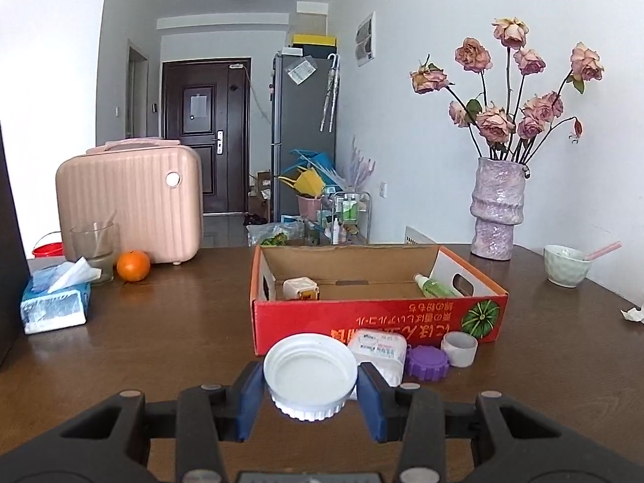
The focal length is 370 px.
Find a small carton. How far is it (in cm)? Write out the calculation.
Position in the image: (301, 289)
Endpoints: (282, 288), (319, 288)
Apparent size = 319 - 282 = 37 px
Real size ≈ 5.6 cm
Distance = focal length × real size / apparent size = 370 × 5.6 / 37 = 56.0 cm
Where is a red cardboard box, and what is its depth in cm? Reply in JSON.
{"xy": [380, 323], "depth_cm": 43.1}
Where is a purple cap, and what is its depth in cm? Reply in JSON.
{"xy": [427, 364], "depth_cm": 39.1}
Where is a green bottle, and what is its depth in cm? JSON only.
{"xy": [435, 285], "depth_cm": 57.6}
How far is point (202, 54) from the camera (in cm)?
413.0
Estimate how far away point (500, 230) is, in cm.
80.3
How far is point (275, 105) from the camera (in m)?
3.02
